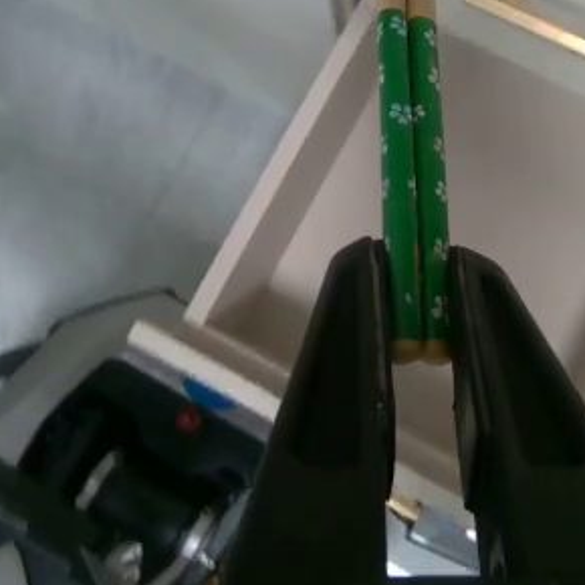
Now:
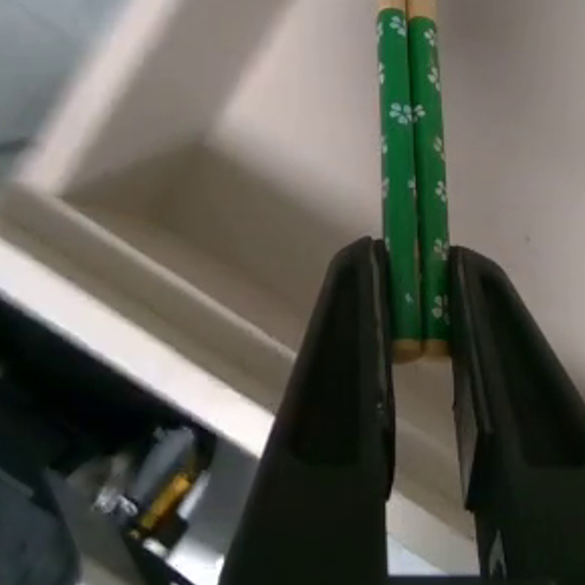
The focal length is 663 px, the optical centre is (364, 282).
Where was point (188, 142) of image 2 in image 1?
[264, 285]
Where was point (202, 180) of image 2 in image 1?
[272, 306]
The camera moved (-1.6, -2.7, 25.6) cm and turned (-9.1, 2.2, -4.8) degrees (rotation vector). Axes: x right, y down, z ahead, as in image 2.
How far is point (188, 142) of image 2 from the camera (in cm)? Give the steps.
Same point in image 1: (264, 285)
Lens distortion: small
With the camera's turn undone = (264, 285) rotated by (9.1, -2.2, 4.8) degrees = (241, 169)
Disparity in x = 241 - 188 = 53 px
Pixels from centre = 241 - 364 = -123 px
Depth = (focal length × move right - pixels from centre × move ahead) / disparity = (663 × (-1.6) - (-123) × 25.6) / 53 = (-1060.8 - (-3148.8)) / 53 = 2088 / 53 = 39.4 cm
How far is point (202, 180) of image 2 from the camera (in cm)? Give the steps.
Same point in image 1: (272, 306)
Lens distortion: small
With the camera's turn undone = (272, 306) rotated by (9.1, -2.2, 4.8) degrees = (248, 191)
Disparity in x = 248 - 202 = 46 px
Pixels from centre = 248 - 364 = -116 px
Depth = (focal length × move right - pixels from centre × move ahead) / disparity = (663 × (-1.6) - (-116) × 25.6) / 46 = (-1060.8 - (-2969.6)) / 46 = 1908.8 / 46 = 41.5 cm
